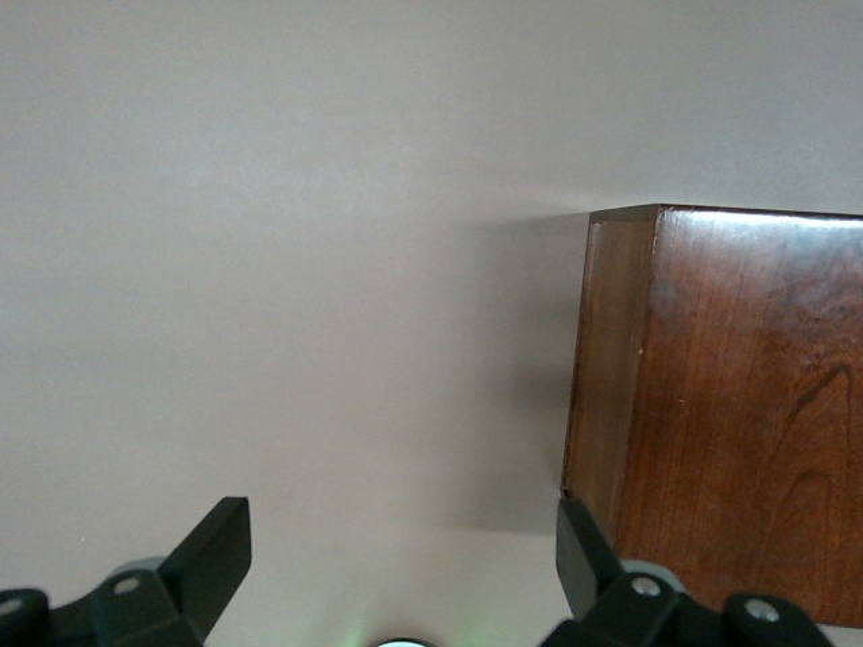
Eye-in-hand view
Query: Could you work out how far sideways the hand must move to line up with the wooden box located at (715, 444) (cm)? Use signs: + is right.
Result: 23.6
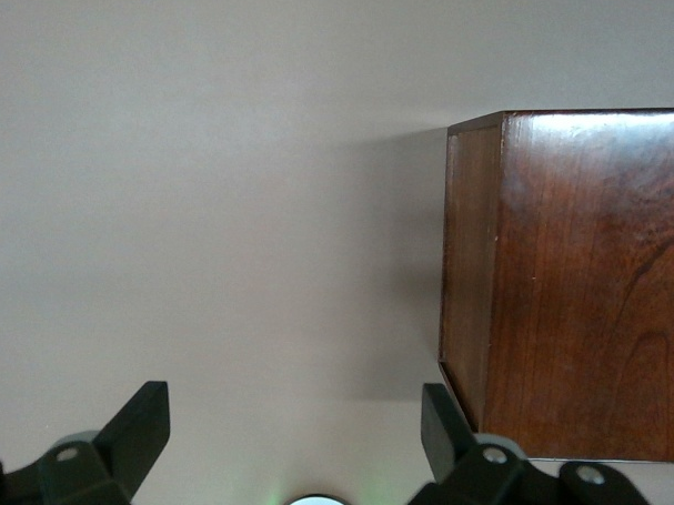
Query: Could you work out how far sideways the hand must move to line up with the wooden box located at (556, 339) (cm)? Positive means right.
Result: 23.4
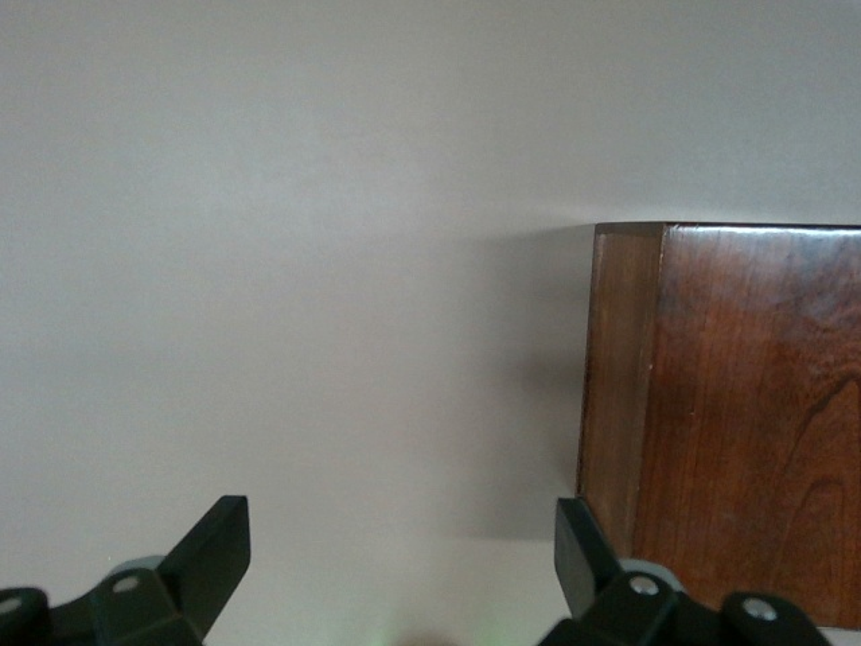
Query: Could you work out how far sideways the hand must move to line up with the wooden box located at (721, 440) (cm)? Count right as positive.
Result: 24.4
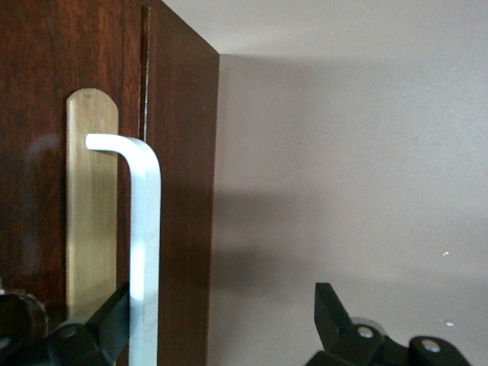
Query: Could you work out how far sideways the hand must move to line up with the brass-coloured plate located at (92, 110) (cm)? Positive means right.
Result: -6.1
